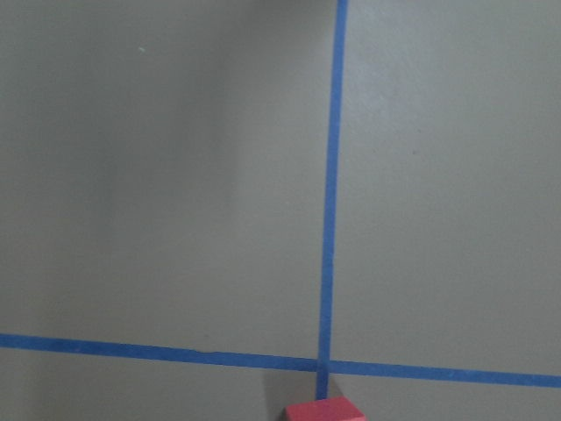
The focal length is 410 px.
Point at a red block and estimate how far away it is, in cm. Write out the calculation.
Pixel: (336, 408)
Edge pixels: (286, 408), (357, 408)
Size in pixels = 357 - 286 = 71 px
Real size: about 5.5 cm
Distance = focal length * real size / size in pixels = 410 * 5.5 / 71 = 31.8 cm
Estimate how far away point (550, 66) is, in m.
0.393
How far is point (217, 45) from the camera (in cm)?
35.6
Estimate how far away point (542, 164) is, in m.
0.378
